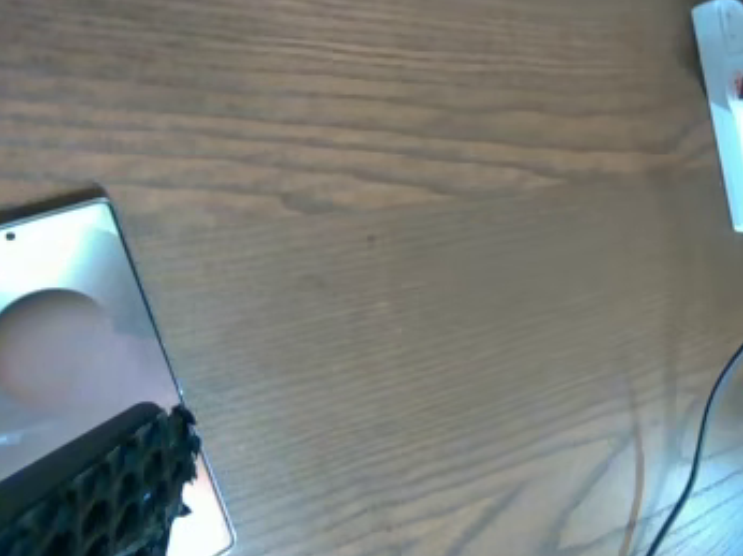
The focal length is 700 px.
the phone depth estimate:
26.9 cm.
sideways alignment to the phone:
Left: 17.7 cm.
